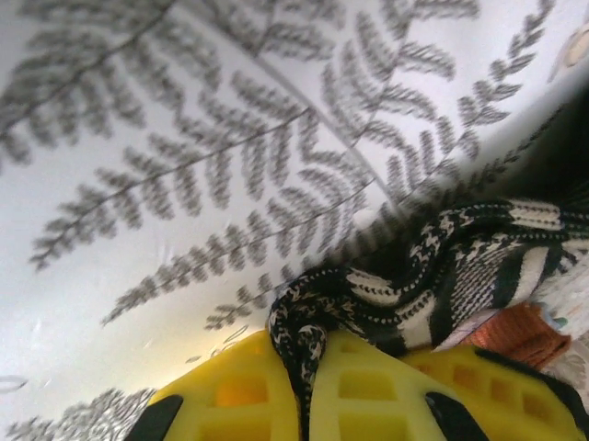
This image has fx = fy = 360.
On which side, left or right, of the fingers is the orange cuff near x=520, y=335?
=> Right.
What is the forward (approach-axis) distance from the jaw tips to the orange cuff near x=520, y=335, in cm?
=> 6.9 centimetres.
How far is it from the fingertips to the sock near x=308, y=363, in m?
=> 0.019 metres.
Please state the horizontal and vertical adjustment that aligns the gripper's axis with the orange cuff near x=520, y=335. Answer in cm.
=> 11.2 centimetres to the right, 6.1 centimetres down.
